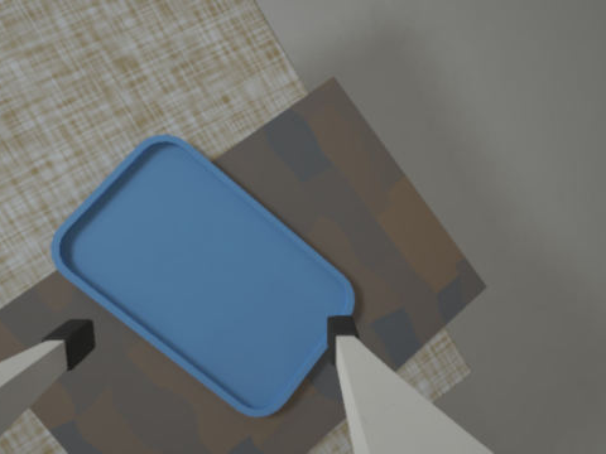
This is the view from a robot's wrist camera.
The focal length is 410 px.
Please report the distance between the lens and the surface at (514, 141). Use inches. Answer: 56.5 in
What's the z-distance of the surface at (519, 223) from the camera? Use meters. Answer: 1.417 m
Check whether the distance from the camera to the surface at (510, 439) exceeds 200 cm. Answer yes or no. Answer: no
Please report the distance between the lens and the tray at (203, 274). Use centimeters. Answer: 38.6 cm
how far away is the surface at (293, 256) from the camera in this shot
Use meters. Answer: 0.404 m
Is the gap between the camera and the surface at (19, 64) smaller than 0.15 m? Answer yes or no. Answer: no
